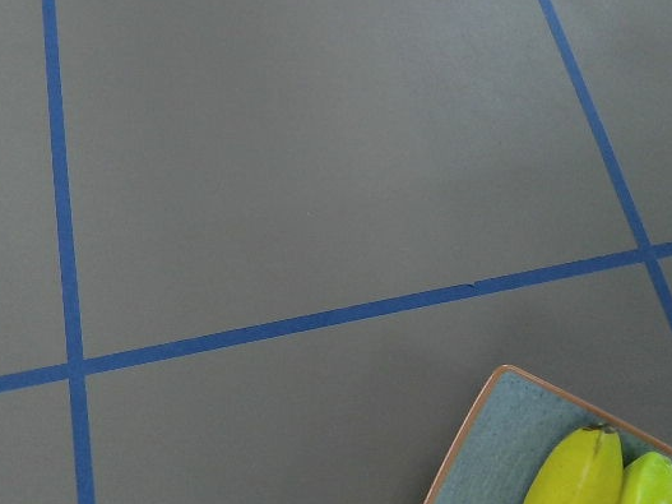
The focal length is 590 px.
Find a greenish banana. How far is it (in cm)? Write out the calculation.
Position in the image: (578, 481)
Endpoints: (538, 470), (622, 470)
Apparent size = 622 - 538 = 84 px
Physical size ≈ 4.2 cm
Distance from the camera = focal length * physical size / apparent size = 590 * 4.2 / 84 = 29.5 cm
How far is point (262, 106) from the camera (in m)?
0.451
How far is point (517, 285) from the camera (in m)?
0.415
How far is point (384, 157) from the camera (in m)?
0.442
